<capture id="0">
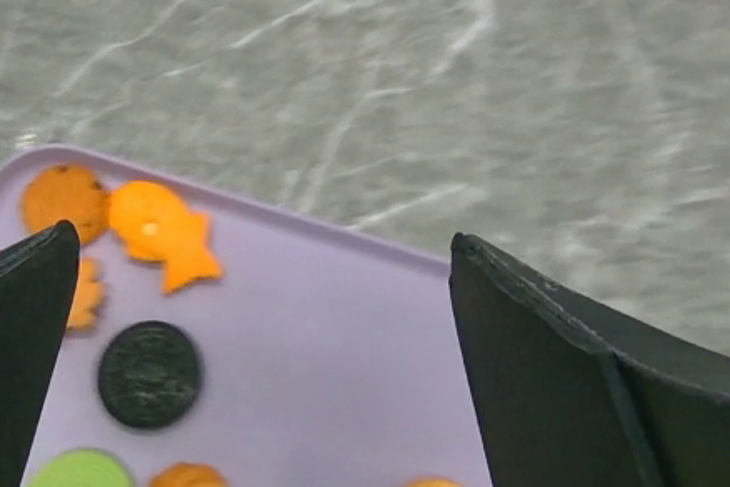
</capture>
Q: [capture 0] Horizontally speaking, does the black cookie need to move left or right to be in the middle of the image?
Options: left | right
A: right
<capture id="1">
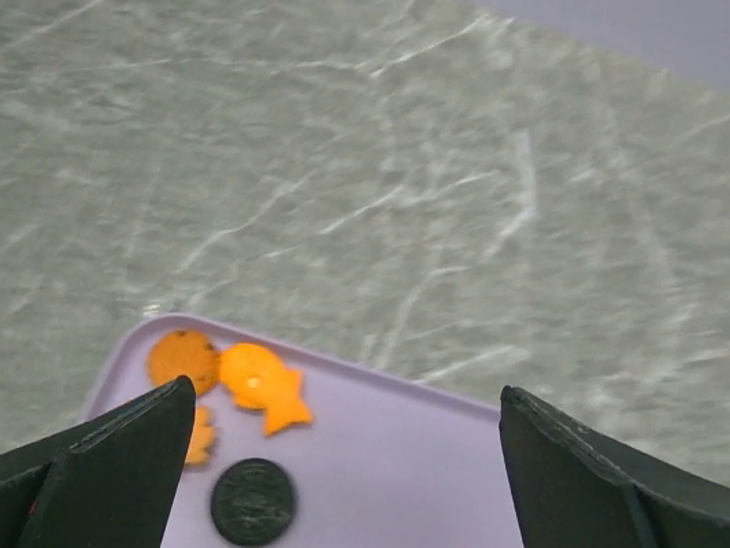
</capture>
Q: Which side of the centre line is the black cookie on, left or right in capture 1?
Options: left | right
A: left
